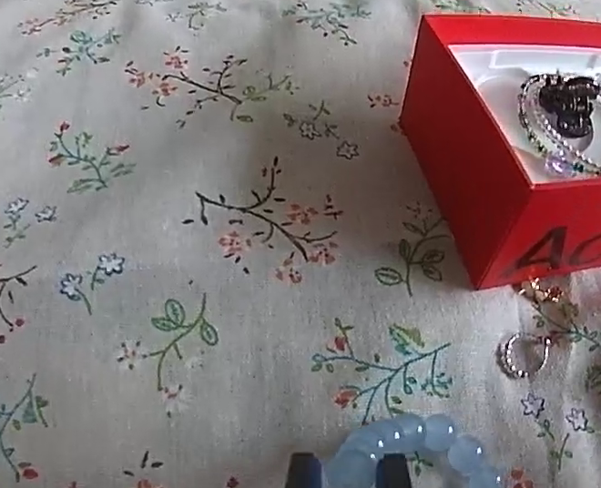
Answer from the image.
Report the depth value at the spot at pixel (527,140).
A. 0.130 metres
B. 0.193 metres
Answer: B
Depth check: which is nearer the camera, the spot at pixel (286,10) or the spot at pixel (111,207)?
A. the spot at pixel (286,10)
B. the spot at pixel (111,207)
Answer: B
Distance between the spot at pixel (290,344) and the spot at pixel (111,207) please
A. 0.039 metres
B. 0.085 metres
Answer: B
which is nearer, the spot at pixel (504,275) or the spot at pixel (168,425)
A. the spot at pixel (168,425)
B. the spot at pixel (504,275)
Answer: A
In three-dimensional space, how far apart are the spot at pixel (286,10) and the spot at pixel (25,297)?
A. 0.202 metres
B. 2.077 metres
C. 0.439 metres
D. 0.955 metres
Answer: A
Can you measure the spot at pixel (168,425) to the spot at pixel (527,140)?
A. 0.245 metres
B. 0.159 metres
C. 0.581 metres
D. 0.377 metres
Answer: B
